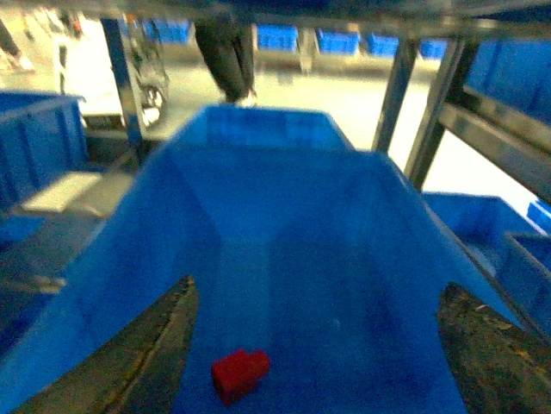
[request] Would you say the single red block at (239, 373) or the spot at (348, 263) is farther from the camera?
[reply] The spot at (348, 263).
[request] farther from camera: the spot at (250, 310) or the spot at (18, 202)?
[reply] The spot at (18, 202).
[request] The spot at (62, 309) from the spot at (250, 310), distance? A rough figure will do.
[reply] 26 cm.
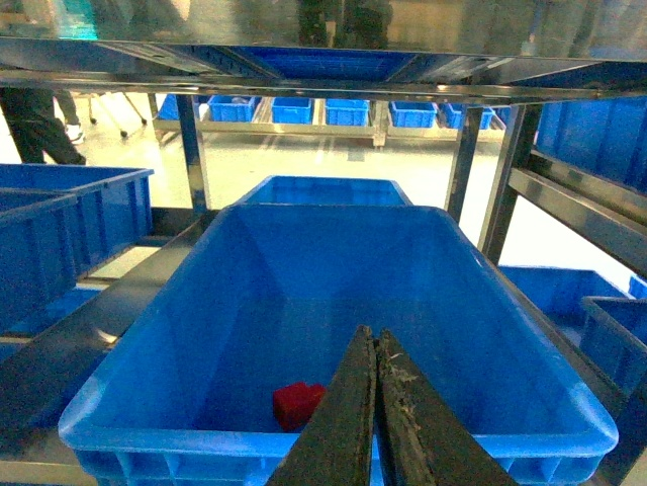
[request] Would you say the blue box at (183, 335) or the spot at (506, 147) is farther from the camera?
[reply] The spot at (506, 147).
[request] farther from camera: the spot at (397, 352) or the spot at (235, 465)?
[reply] The spot at (235, 465).
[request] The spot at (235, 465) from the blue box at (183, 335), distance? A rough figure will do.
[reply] 19 cm.
